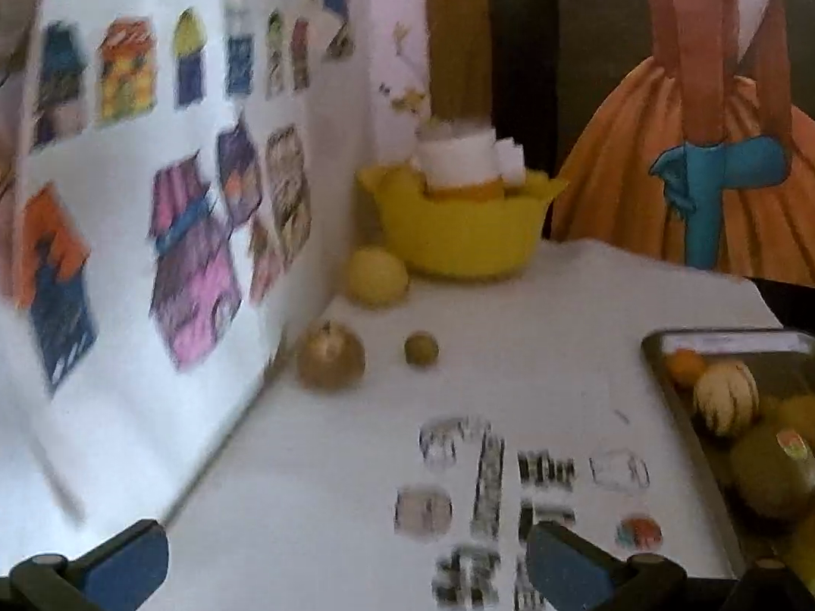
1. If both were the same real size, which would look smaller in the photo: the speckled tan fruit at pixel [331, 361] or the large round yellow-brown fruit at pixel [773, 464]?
the speckled tan fruit
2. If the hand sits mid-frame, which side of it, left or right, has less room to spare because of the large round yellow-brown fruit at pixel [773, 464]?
right
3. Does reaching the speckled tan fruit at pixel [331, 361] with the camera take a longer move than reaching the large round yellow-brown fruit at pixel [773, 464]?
yes
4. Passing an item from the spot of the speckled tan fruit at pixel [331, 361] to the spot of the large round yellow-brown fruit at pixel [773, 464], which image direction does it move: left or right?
right
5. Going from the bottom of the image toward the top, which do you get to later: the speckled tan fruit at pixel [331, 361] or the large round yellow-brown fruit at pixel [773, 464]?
the speckled tan fruit
